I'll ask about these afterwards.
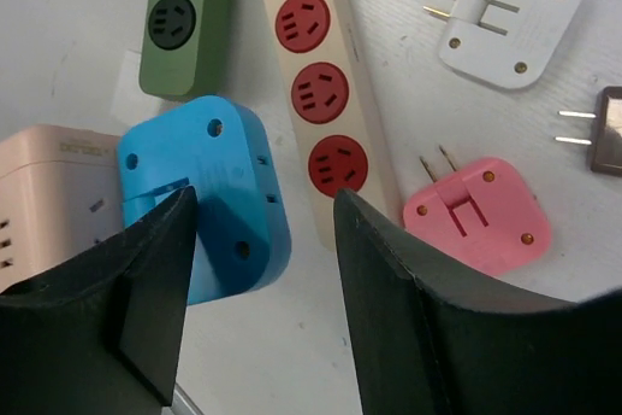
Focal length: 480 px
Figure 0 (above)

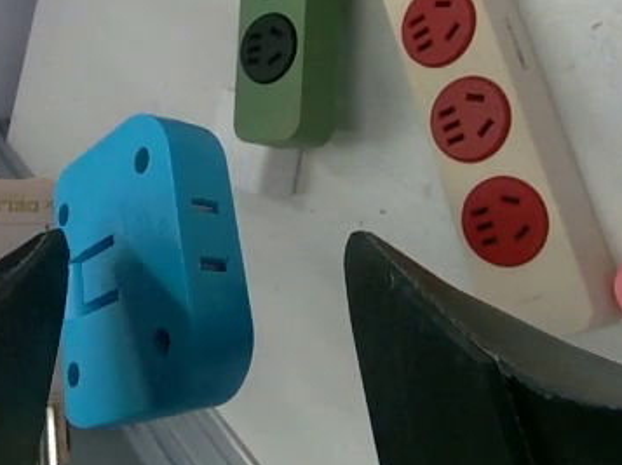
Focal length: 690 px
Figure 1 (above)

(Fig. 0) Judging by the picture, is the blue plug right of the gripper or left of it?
left
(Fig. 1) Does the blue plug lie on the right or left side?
left
